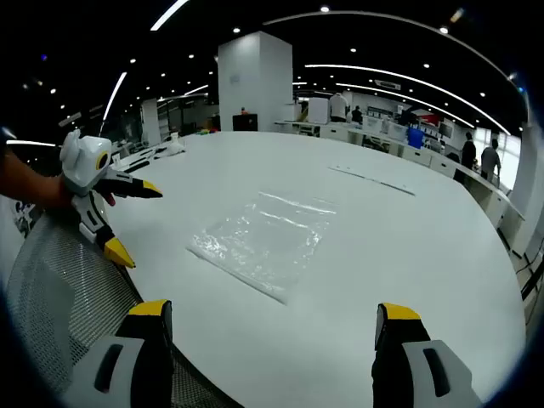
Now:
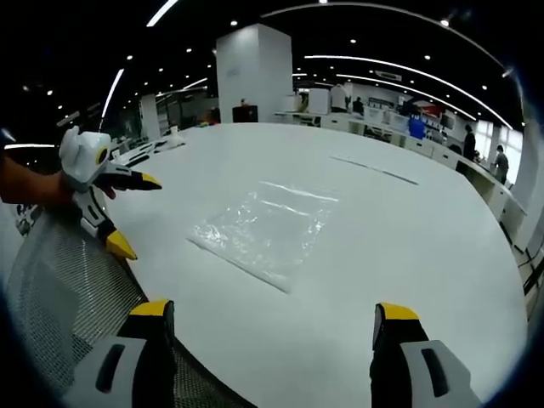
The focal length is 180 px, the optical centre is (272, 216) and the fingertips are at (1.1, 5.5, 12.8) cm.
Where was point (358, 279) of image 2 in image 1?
[355, 290]
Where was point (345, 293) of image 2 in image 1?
[342, 304]
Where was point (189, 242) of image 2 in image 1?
[189, 252]
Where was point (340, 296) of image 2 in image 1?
[337, 307]
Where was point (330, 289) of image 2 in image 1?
[327, 301]
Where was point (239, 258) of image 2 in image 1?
[238, 270]
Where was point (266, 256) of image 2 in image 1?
[265, 267]
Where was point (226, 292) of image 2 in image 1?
[225, 303]
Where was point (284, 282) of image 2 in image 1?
[282, 294]
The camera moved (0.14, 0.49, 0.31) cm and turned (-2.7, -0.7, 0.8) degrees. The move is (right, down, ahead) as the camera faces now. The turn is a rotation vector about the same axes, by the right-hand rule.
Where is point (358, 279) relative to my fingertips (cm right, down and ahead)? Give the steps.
Same point in image 1: (355, 290)
Lens distortion: too large to triangulate
Depth ≈ 18.4 cm
Right of the camera ≈ 10.0 cm
Down from the camera ≈ 7.4 cm
From the fingertips = (right, down, depth) - fingertips = (10.0, 7.4, 18.4) - (1.1, 5.5, 12.8) = (8.9, 1.9, 5.6) cm
If I closed now, would that point be between the fingertips? no
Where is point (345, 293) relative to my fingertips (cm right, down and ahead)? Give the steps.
Same point in image 1: (342, 304)
Lens distortion: too large to triangulate
Depth ≈ 17.2 cm
Right of the camera ≈ 8.0 cm
Down from the camera ≈ 8.5 cm
From the fingertips = (right, down, depth) - fingertips = (8.0, 8.5, 17.2) - (1.1, 5.5, 12.8) = (6.9, 3.0, 4.4) cm
If I closed now, would that point be between the fingertips? no
